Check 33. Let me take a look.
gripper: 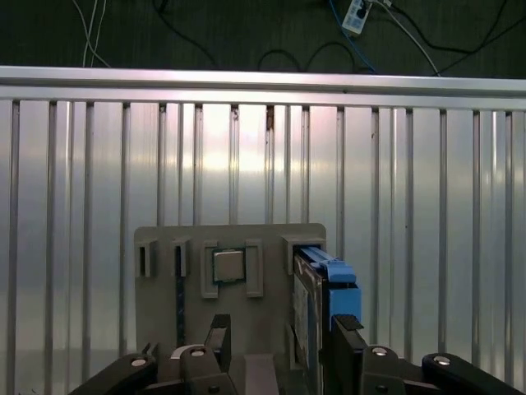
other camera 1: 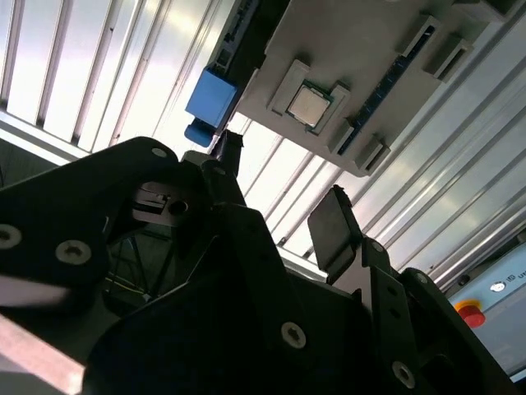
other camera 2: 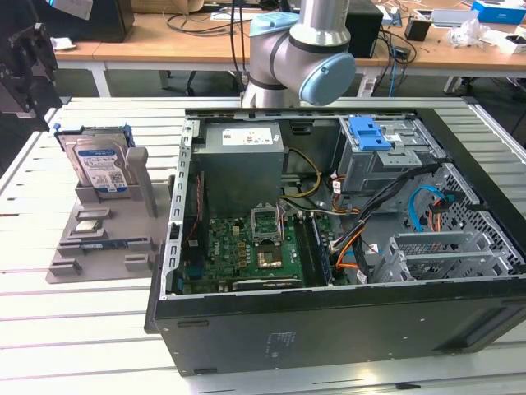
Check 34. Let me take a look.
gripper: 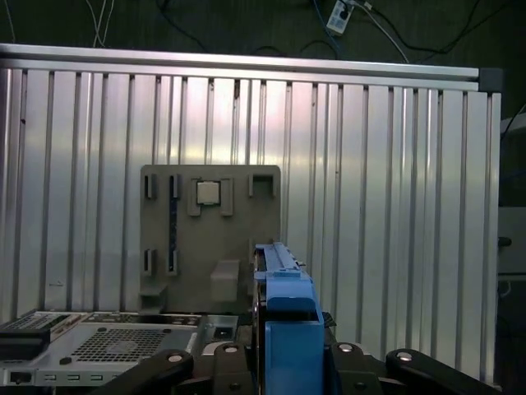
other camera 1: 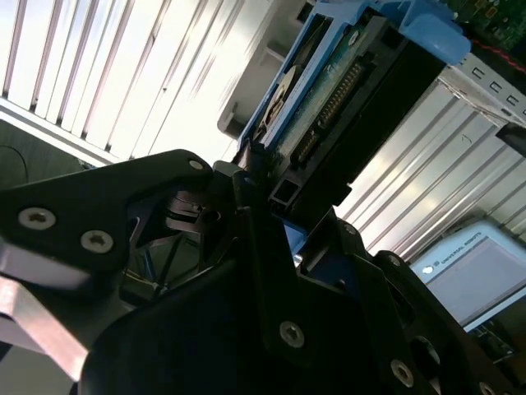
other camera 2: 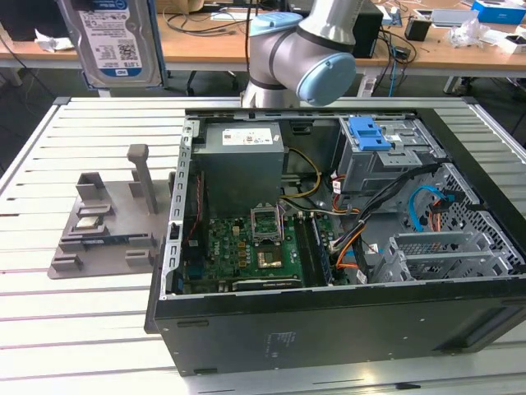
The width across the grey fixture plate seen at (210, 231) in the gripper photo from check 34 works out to 20.4 cm.
